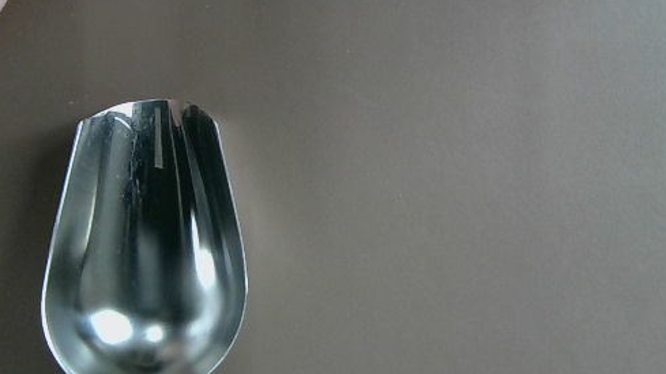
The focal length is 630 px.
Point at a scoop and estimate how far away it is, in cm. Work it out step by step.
Pixel: (147, 259)
Endpoints: (46, 262), (245, 297)
Span in pixels = √((245 − 46)² + (297 − 262)²) = 202 px
Real span ≈ 9.7 cm
Distance from the camera = focal length × real span / span in pixels = 630 × 9.7 / 202 = 30.3 cm
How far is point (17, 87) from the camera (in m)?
0.334
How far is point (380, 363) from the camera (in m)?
0.349
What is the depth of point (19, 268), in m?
0.336
